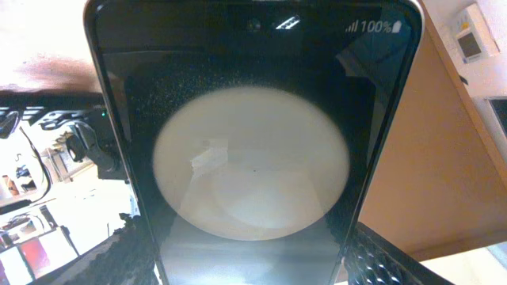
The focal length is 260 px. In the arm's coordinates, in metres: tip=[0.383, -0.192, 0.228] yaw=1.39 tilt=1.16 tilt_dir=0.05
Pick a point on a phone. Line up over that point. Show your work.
Phone: at (252, 85)
Spot straight below the gripper: (251, 233)
Gap right in the picture ≈ 0.022 m
Gap up in the picture ≈ 0.035 m
Picture right, in the arm's axes = (cos(yaw), sin(yaw)) = (cos(1.39), sin(1.39)) = (0.180, 0.984)
Picture up, in the arm's axes = (-sin(yaw), cos(yaw)) = (-0.984, 0.180)
Move = gap right × picture right + gap up × picture up = 0.022 × (0.180, 0.984) + 0.035 × (-0.984, 0.180) = (-0.030, 0.028) m
Target = tip + move = (0.383, -0.192) + (-0.030, 0.028) = (0.353, -0.164) m
Distance to move = √((-0.030)² + 0.028²) = 0.041 m
Lined up to begin with (within 0.02 m)? 0.041 ≥ 0.02, so no
